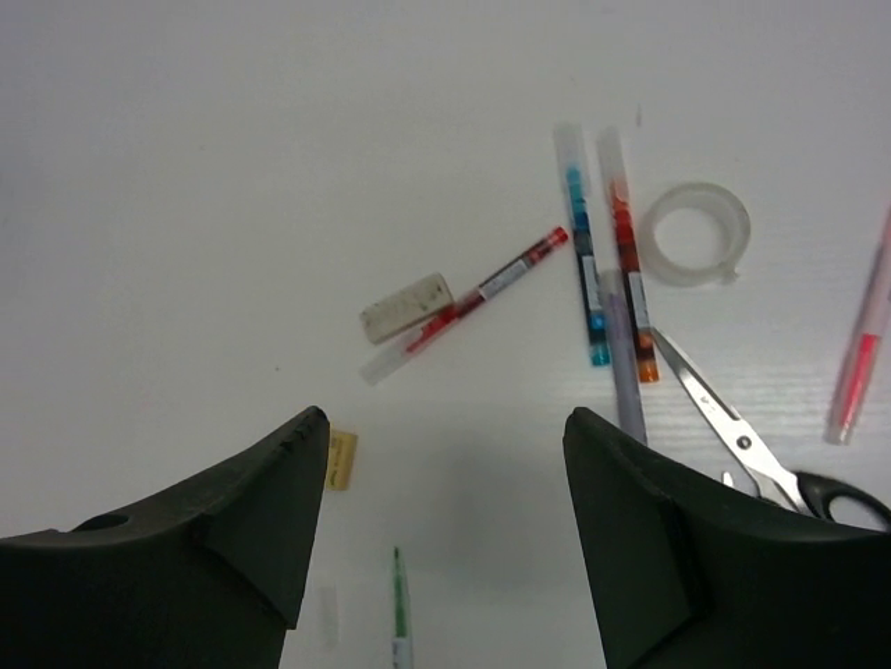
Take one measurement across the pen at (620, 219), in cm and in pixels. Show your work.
Actual span ≈ 14.4 cm
Edge pixels: (606, 130), (648, 380)
Apparent span = √((648 - 606)² + (380 - 130)²) = 254 px
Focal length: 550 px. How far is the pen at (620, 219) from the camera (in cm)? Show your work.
Distance from the camera = focal length × actual span / apparent span = 550 × 14.4 / 254 = 31.2 cm
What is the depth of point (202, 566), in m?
0.074
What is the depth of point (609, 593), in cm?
10.9
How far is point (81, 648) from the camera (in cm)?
5.5
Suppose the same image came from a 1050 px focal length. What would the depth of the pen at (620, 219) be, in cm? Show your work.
Distance from the camera = focal length × actual span / apparent span = 1050 × 14.4 / 254 = 59.5 cm
